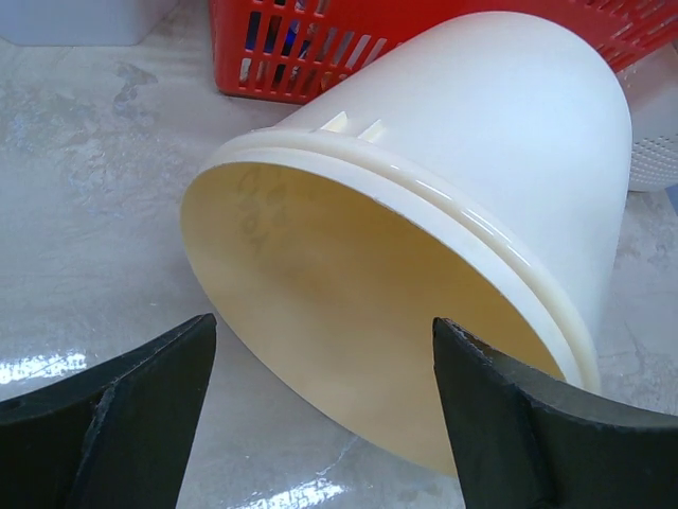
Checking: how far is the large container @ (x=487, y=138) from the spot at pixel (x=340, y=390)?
8.3 inches.
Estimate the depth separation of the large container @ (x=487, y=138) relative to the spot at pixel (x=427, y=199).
1.1 inches.
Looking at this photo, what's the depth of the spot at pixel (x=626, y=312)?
20.4 inches.
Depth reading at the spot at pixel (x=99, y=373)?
3.6 inches.
